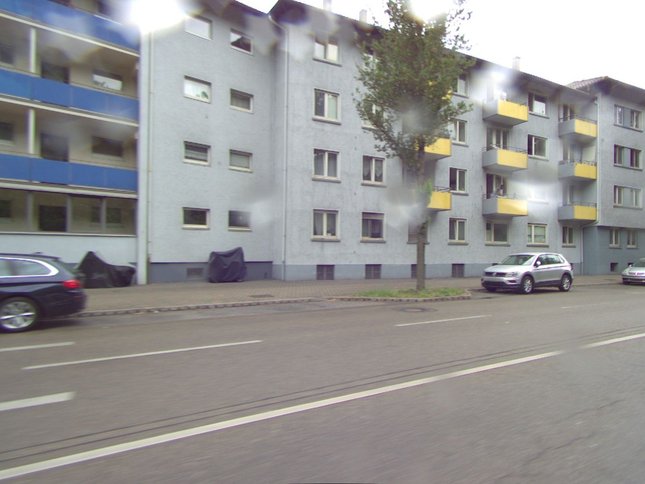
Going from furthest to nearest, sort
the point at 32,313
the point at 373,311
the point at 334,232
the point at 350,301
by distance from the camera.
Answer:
the point at 334,232
the point at 350,301
the point at 373,311
the point at 32,313

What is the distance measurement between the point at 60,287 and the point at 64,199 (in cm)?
891

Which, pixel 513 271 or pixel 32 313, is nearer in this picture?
pixel 32 313

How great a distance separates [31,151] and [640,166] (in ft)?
120

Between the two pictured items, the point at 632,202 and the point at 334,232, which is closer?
the point at 334,232

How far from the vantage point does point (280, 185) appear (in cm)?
1835

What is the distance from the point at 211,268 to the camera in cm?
1653

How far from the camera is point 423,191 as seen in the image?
13.9 meters

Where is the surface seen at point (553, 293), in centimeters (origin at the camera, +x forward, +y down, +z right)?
(1398, 178, 831)

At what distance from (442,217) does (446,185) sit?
1.88 metres

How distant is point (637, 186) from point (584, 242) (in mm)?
6392

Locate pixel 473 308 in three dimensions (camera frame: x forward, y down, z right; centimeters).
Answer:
(998, 163, 387)

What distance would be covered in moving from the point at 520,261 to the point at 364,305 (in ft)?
27.1

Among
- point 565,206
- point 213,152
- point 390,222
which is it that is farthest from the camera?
point 565,206

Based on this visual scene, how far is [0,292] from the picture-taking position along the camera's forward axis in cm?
745

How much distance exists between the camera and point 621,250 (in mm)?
27506

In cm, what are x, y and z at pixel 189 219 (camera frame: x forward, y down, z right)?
(1936, -105, -640)

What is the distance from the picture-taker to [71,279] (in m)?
8.34

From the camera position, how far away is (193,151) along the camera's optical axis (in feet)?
56.2

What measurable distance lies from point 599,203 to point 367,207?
57.9 feet

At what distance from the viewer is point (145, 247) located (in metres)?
15.7

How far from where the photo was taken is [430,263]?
21359 millimetres

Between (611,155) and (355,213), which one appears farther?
(611,155)
